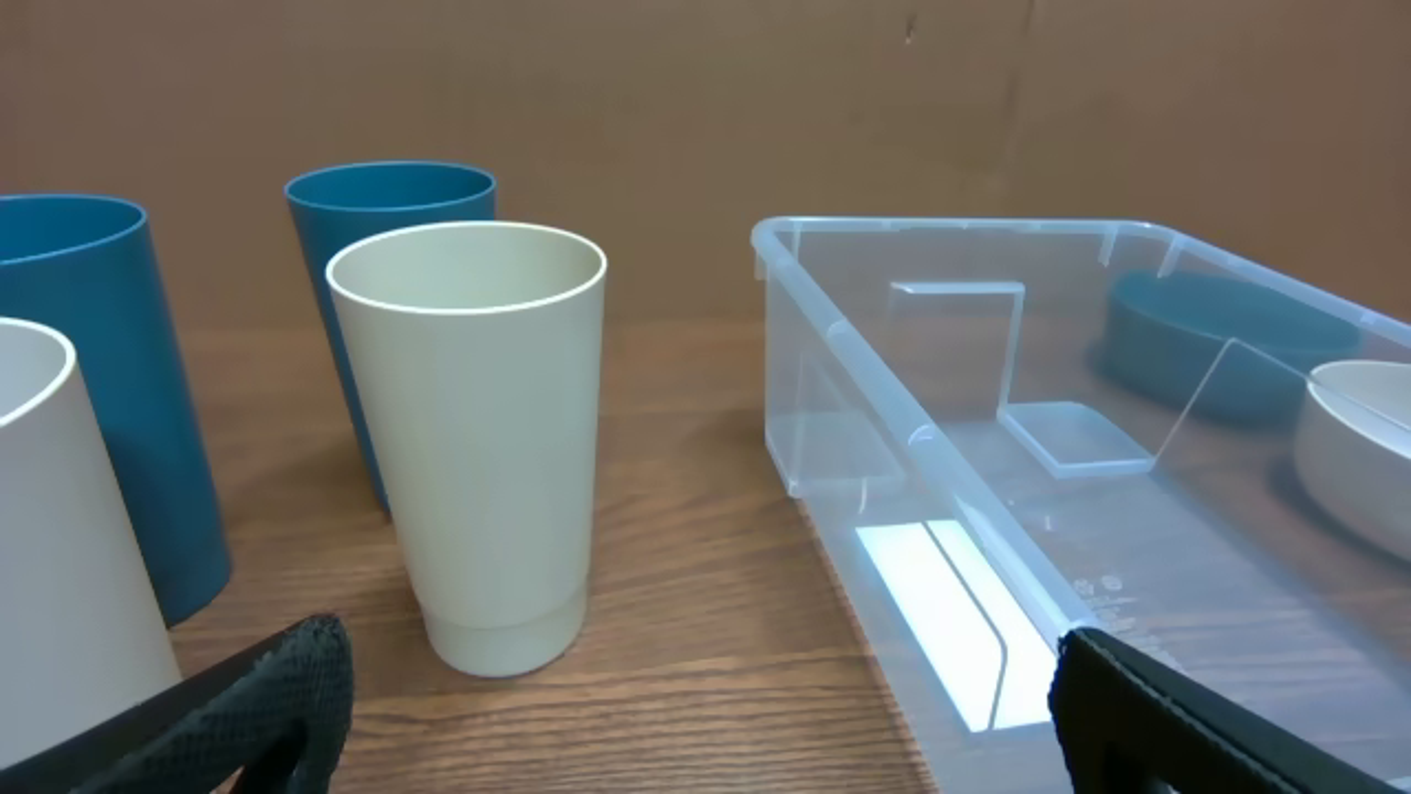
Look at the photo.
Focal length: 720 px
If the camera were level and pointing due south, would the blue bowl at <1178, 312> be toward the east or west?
west
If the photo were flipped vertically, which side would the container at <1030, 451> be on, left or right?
right
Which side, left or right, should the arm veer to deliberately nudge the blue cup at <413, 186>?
left
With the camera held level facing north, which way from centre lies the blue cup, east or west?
west
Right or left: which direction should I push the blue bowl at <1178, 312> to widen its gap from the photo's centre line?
right
